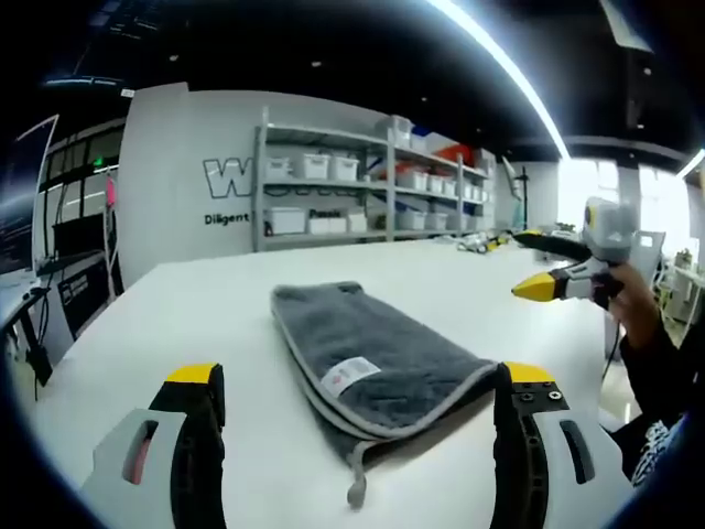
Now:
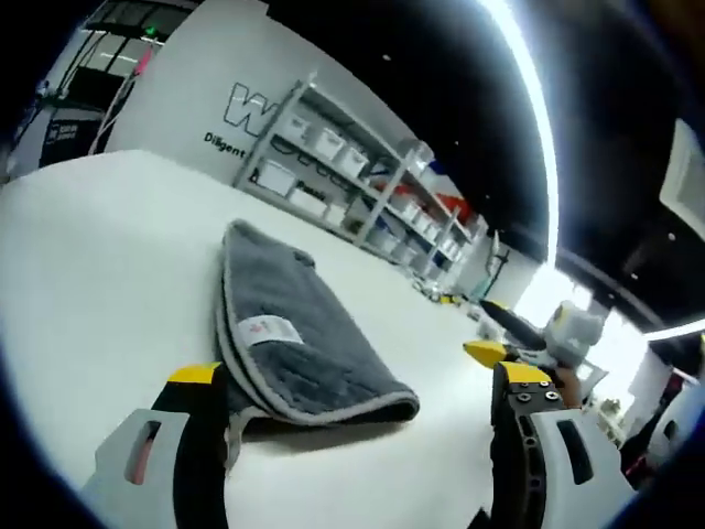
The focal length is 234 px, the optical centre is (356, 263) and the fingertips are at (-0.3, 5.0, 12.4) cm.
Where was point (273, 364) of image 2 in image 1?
[363, 401]
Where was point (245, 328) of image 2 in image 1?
[328, 383]
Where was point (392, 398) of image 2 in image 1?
[473, 379]
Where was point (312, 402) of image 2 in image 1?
[407, 415]
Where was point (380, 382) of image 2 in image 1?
[458, 370]
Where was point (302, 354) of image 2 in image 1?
[383, 381]
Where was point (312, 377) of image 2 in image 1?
[399, 395]
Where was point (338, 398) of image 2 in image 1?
[428, 401]
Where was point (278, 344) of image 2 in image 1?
[360, 383]
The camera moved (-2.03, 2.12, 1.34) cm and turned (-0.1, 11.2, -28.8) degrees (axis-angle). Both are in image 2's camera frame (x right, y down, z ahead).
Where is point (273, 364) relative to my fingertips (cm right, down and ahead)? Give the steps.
Same point in image 1: (363, 401)
Lens distortion: large, but it has little effect on this depth
With the camera's turn undone = (363, 401) rotated by (0.1, -11.2, 28.8) degrees = (248, 380)
Parallax in x = 248 - 273 = -25 px
Pixels from centre = 248 - 356 = -108 px
Depth = (focal length * move right - pixels from centre * move ahead) / parallax = (234 * (-2.03) - (-108) * 1.34) / (-25) = (-475.02 - (-144.72)) / (-25) = -330.3 / (-25) = 13.2 cm
Right of the camera ~ -5.3 cm
Down from the camera ~ 6.4 cm
From the fingertips = (right, down, depth) - fingertips = (-5.3, 6.4, 13.2) - (-0.3, 5.0, 12.4) = (-5.0, 1.4, 0.8) cm
Would closing now pinch that exact spot? no
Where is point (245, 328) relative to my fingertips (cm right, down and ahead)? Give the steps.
Same point in image 1: (328, 383)
Lens distortion: too large to triangulate
Estimated depth ~ 15.5 cm
Right of the camera ~ -8.3 cm
Down from the camera ~ 4.9 cm
From the fingertips = (right, down, depth) - fingertips = (-8.3, 4.9, 15.5) - (-0.3, 5.0, 12.4) = (-8.0, -0.1, 3.1) cm
Would closing now pinch that exact spot? no
